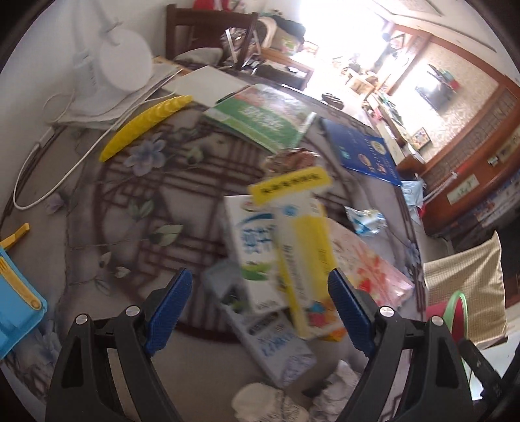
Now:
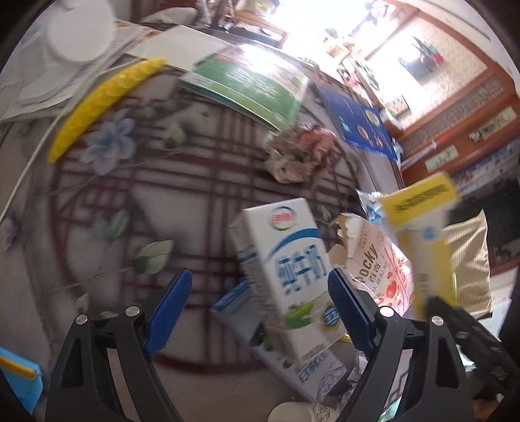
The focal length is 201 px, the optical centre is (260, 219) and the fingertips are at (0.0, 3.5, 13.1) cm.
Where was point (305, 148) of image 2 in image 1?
[291, 166]
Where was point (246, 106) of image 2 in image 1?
[252, 137]
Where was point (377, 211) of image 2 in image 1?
[366, 225]
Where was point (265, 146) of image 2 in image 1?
[262, 167]
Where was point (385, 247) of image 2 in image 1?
[353, 244]
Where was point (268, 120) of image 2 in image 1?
[270, 148]
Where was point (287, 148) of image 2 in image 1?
[278, 167]
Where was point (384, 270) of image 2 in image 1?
[353, 264]
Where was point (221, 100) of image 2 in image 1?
[233, 131]
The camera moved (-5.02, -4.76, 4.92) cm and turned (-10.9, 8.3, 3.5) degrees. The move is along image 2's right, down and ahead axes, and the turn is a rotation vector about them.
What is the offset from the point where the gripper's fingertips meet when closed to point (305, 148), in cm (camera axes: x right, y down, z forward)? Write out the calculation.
Same point in image 1: (291, 166)
Lens distortion: small
Without the rotation = (291, 166) rotated by (10.9, -8.3, -3.5) degrees = (258, 122)
Disparity in x = 258 - 305 = -47 px
Pixels from centre = 258 - 260 = -2 px
Depth = (focal length · move right - pixels from centre · move ahead) / disparity = (201 · (-5.02) - (-2) · 4.92) / (-47) = (-1009.02 - (-9.84)) / (-47) = -999.18 / (-47) = 21.3 cm
Right of the camera ≈ 5.1 cm
Down from the camera ≈ -8.0 cm
Offset = (right, down, depth) - fingertips = (5.1, -8.0, 21.3) - (0.0, 3.5, 13.1) = (5.1, -11.5, 8.2) cm
Between the fingers? no
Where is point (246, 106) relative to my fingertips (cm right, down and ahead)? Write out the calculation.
Same point in image 1: (252, 137)
Lens distortion: large, but it has little effect on this depth
Without the rotation = (252, 137) rotated by (10.9, -8.3, -3.5) degrees = (213, 87)
Disparity in x = 213 - 246 = -33 px
Pixels from centre = 213 - 260 = -47 px
Depth = (focal length · move right - pixels from centre · move ahead) / disparity = (201 · (-5.02) - (-47) · 4.92) / (-33) = (-1009.02 - (-231.24)) / (-33) = -777.78 / (-33) = 23.6 cm
Right of the camera ≈ -1.8 cm
Down from the camera ≈ -14.9 cm
Offset = (right, down, depth) - fingertips = (-1.8, -14.9, 23.6) - (0.0, 3.5, 13.1) = (-1.8, -18.4, 10.5) cm
Between the fingers? no
